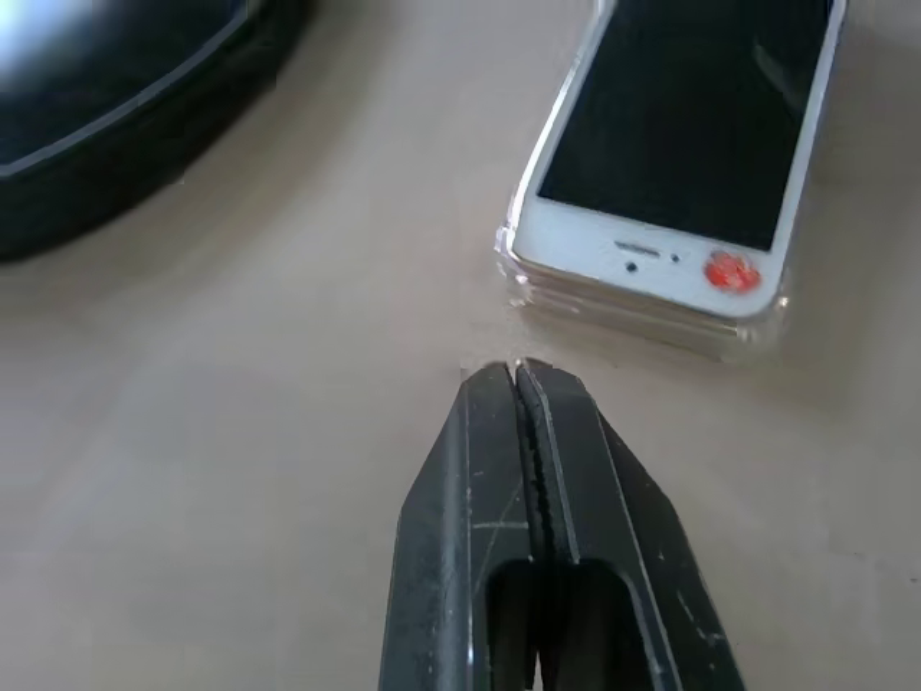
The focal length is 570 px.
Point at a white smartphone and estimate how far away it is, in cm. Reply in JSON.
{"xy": [659, 193], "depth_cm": 12.7}
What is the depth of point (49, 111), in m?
0.137
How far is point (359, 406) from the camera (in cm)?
12.1
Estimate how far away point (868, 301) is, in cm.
11.9
